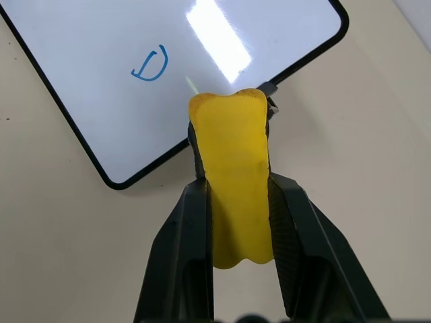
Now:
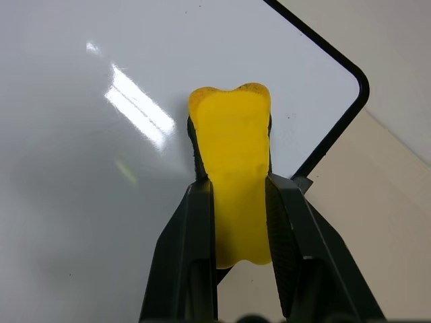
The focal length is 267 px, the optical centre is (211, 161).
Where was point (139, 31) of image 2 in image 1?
out of view
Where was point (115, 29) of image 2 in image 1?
out of view
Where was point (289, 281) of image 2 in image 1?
on the gripper
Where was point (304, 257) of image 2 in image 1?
on the gripper
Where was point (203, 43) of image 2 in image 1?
out of view
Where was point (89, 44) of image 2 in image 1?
out of view
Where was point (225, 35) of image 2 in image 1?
out of view
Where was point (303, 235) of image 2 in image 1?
on the gripper
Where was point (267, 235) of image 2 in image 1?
on the gripper
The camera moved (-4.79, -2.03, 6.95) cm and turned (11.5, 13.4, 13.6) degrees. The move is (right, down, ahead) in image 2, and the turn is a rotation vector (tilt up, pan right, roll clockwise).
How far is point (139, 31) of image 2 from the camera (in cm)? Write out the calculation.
In image 1: out of view, so can't triangulate
Depth ~ 12.5 cm
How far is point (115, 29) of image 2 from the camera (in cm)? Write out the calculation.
In image 1: out of view, so can't triangulate
Depth ~ 12.4 cm
